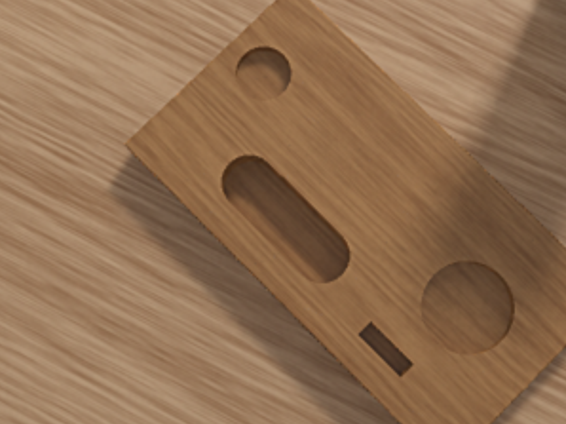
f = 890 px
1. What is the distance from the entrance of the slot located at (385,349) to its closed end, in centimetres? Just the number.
0.8
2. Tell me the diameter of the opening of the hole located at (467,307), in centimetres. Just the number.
3.4
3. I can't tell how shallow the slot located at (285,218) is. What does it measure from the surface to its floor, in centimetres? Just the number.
1.2
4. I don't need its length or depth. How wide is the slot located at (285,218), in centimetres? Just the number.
2.1
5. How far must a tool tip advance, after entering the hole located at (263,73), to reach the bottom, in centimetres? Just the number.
0.5
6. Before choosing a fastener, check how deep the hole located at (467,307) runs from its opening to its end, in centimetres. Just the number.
0.6
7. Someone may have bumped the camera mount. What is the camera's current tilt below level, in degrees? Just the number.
81
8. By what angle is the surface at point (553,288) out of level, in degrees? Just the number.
0
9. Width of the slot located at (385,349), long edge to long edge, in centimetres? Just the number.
0.7
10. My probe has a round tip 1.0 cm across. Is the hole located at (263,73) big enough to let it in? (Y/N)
Y
